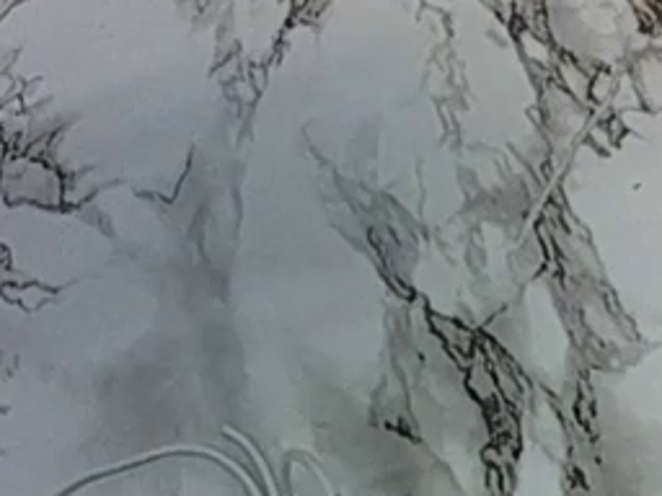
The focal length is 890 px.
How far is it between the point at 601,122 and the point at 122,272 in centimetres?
11.9

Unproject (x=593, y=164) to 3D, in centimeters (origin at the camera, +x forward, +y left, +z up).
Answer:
(19.8, -6.0, 2.0)

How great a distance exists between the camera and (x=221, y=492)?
0.579 feet

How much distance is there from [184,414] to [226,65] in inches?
3.88

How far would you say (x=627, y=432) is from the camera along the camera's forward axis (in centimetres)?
16.5

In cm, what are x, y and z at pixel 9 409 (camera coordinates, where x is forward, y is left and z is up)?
(19.7, 7.6, -3.6)

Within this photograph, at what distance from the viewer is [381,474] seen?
0.172m

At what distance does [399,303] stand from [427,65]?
68mm

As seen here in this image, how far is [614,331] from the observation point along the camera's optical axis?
0.177 metres

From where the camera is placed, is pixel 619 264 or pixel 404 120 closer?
pixel 619 264

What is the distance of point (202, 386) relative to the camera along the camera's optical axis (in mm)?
190

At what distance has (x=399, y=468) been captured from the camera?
171 mm

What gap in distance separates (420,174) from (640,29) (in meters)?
0.071

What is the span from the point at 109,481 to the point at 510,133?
12.1 cm

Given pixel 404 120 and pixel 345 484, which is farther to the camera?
pixel 404 120

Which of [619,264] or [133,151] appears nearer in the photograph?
[619,264]

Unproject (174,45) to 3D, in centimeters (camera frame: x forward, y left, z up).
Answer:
(24.7, 4.4, 5.8)

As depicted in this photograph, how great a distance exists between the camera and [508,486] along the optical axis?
0.541 ft

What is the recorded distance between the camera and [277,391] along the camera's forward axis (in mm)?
186

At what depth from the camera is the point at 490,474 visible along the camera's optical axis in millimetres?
167
